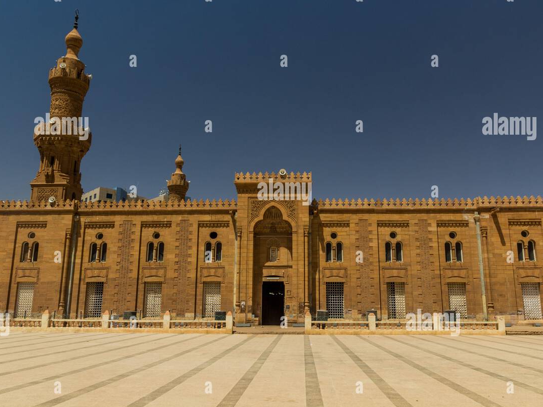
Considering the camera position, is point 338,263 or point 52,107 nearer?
point 338,263

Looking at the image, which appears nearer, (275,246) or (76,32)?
(275,246)

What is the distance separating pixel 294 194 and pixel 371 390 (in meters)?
20.9

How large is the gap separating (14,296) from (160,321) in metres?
13.9

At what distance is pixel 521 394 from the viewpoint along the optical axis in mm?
7072

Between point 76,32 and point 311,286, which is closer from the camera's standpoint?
point 311,286

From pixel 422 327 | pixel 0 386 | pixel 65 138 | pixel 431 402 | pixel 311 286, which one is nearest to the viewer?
pixel 431 402

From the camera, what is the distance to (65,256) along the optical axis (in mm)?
28947

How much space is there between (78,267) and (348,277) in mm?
20369

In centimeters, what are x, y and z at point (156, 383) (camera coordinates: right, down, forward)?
(-247, 389, 814)

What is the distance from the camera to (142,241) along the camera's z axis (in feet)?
96.6

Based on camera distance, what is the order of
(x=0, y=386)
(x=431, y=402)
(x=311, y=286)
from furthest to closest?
(x=311, y=286) → (x=0, y=386) → (x=431, y=402)

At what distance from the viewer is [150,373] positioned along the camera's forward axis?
30.6ft

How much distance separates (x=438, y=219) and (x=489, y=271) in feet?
16.4

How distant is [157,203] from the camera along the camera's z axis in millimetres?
30574

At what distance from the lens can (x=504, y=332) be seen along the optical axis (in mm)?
20063

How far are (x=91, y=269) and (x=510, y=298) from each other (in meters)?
30.6

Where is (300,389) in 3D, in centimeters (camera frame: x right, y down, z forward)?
(61, 382, 765)

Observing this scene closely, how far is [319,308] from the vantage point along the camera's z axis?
26805 mm

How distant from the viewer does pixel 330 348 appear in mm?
14817

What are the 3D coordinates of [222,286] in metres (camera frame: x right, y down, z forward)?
(-3.60, 6.16, 27.93)

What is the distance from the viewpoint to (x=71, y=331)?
2199cm

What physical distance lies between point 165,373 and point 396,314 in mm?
21274
